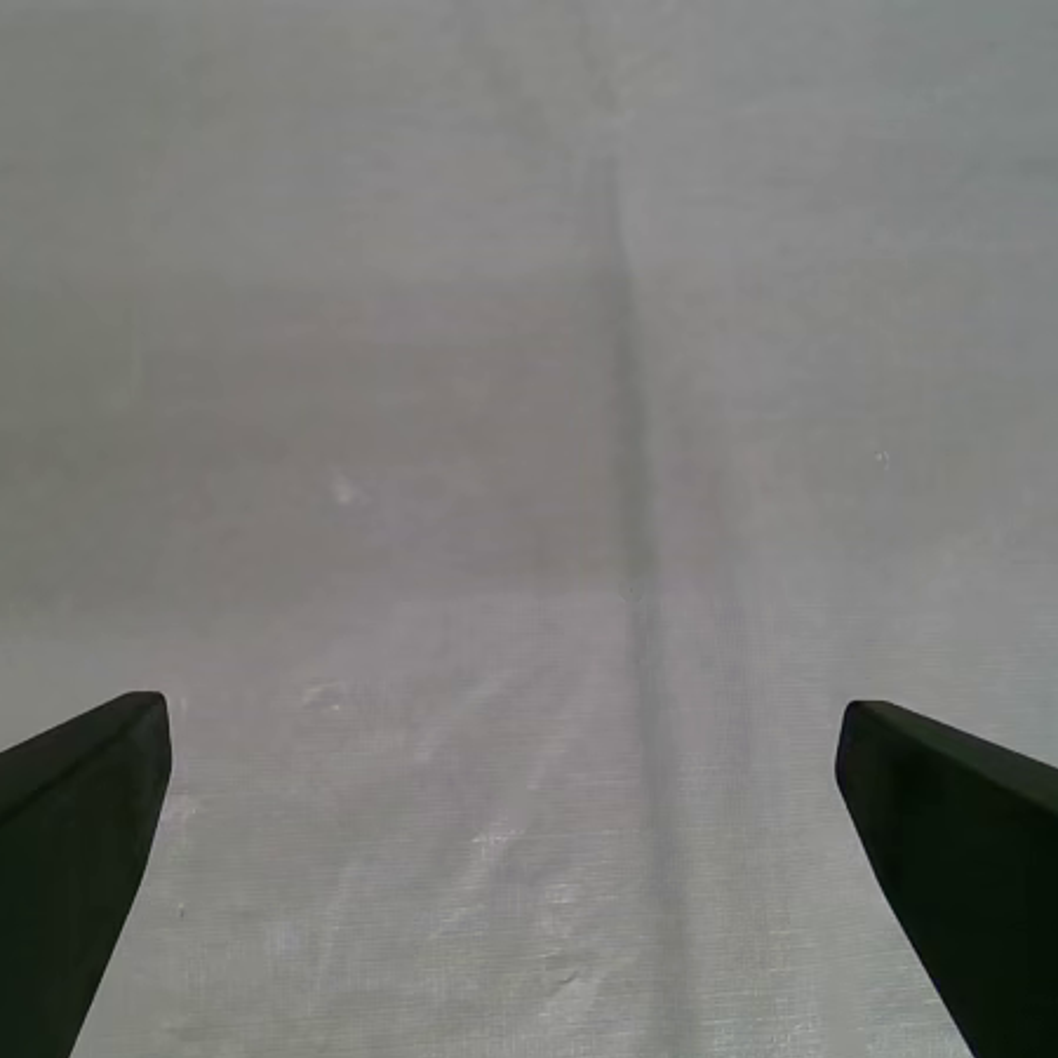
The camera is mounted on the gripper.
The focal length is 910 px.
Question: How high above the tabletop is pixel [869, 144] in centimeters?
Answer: 0.0

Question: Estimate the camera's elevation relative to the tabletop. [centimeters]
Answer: 21.1

